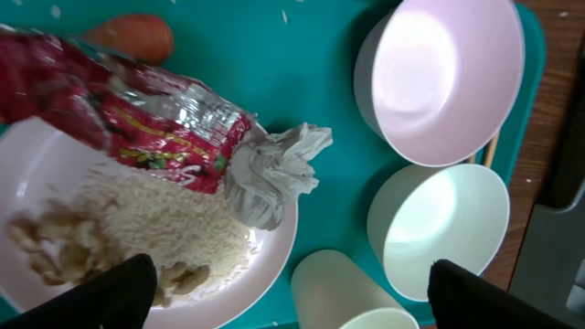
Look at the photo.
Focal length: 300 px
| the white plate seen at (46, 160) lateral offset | left: 14.2 cm |
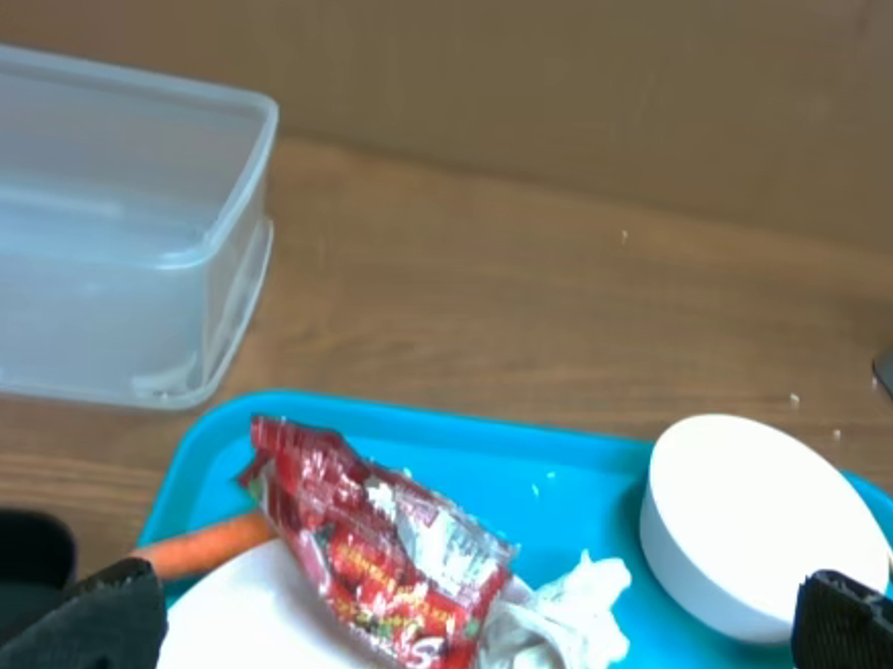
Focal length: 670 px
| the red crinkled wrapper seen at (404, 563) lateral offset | left: 3.1 cm |
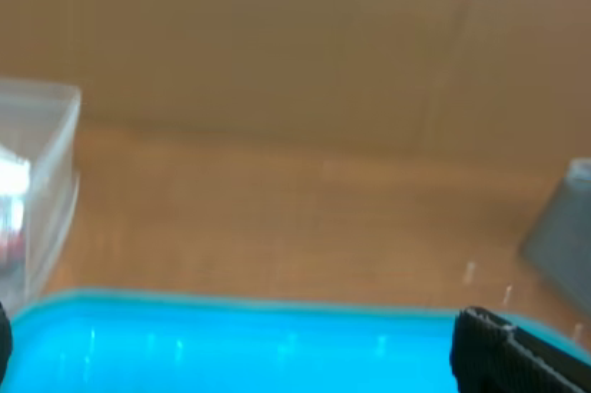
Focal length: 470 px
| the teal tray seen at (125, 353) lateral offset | left: 6.9 cm |
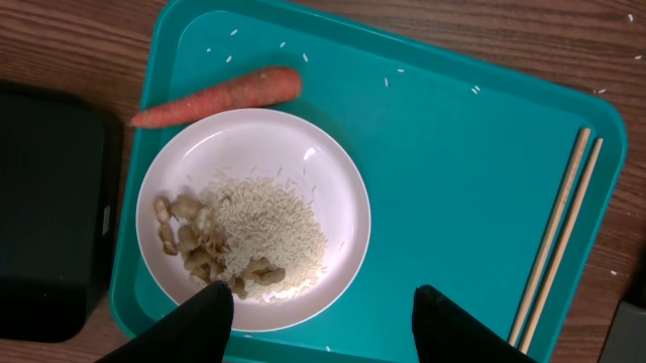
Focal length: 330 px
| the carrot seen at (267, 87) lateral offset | left: 4.1 cm |
